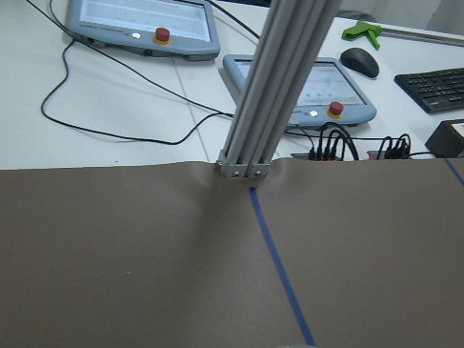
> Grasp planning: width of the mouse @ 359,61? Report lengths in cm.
approx. 6.2 centimetres
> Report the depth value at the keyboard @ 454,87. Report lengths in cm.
approx. 121.1 centimetres
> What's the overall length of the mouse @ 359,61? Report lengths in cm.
approx. 10.4 centimetres
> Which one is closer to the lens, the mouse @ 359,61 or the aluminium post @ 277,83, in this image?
the aluminium post
